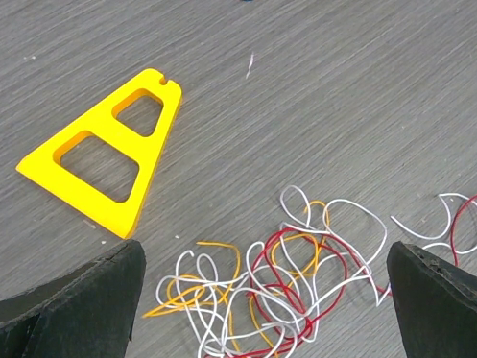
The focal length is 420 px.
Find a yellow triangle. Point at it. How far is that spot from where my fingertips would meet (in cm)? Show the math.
Where the fingertips would meet: at (271, 250), depth ≈ 14.9 cm
Yellow triangle: at (114, 214), depth ≈ 30.9 cm
Ahead = object depth - fingertip depth = 30.9 - 14.9 = 16.0 cm
Right of the fingertips ≈ -12.0 cm
Down from the fingertips ≈ -0.6 cm
Total distance = √(ahead² + right² + down²) = √(16.0² + (-12.0)² + (-0.6)²) = 20.0 cm
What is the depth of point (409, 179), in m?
0.367
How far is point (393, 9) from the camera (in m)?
0.392
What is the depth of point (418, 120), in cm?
37.8
